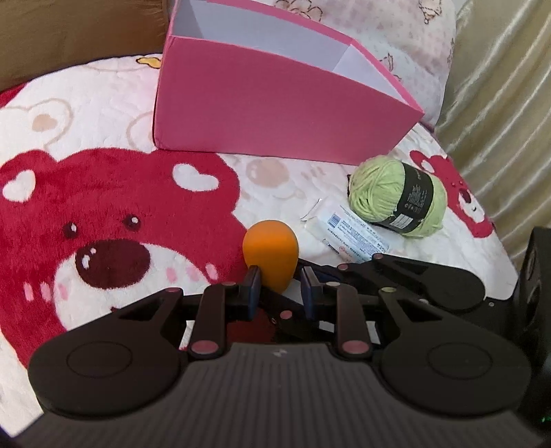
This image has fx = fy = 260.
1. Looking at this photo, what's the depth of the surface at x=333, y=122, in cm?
23.8 centimetres
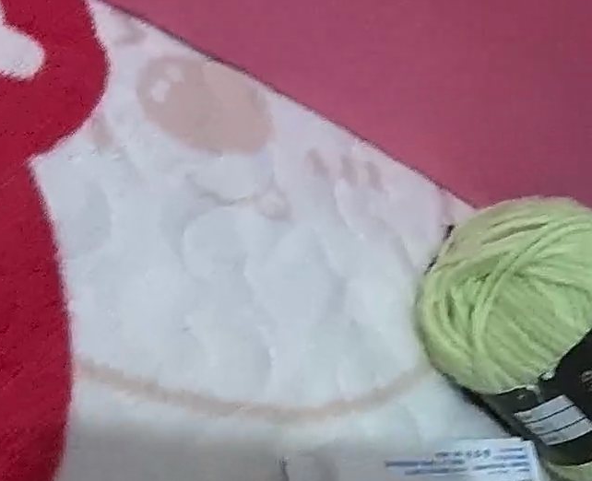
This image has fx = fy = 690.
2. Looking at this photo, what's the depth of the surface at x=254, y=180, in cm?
20.9 centimetres
